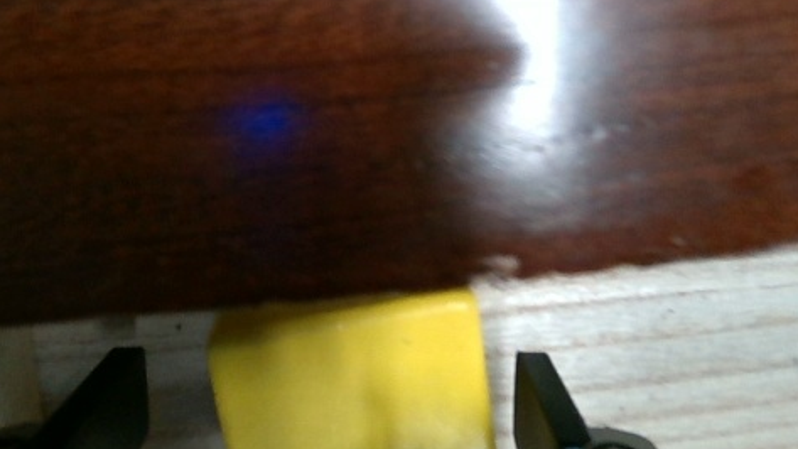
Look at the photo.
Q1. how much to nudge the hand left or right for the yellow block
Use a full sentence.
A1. The side-to-side move that centers the gripper on the yellow block is 0.006 meters to the right.

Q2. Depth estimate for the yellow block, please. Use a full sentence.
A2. The yellow block has a depth from the camera of 0.120 meters.

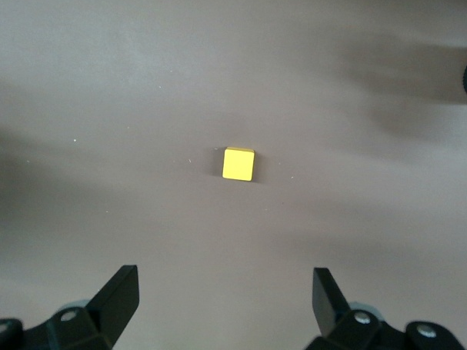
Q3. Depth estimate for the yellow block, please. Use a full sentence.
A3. The yellow block has a depth from the camera of 0.499 meters.

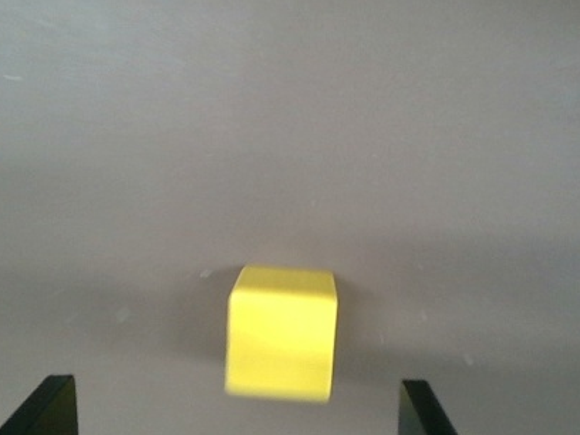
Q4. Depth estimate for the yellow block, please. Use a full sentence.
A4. The yellow block has a depth from the camera of 0.251 meters.

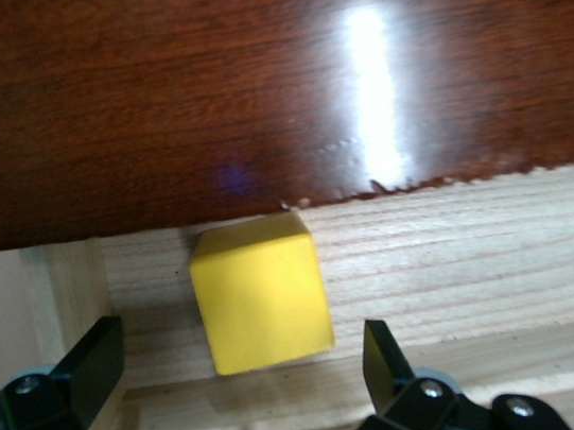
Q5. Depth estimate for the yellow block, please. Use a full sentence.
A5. The yellow block has a depth from the camera of 0.161 meters.

